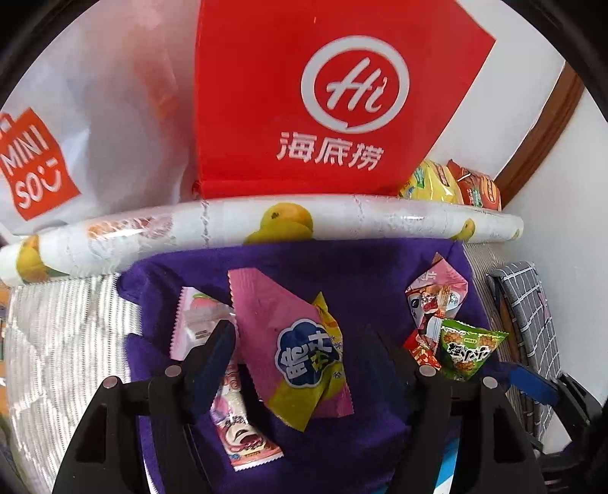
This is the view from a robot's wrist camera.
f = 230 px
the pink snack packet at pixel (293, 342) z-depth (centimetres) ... 11
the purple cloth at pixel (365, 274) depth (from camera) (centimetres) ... 22
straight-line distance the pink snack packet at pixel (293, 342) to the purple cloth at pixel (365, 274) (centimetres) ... 13
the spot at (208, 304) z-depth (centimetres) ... 15
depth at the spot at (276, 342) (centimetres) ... 11
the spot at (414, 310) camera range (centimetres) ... 21
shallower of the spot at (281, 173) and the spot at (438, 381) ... spot at (438, 381)
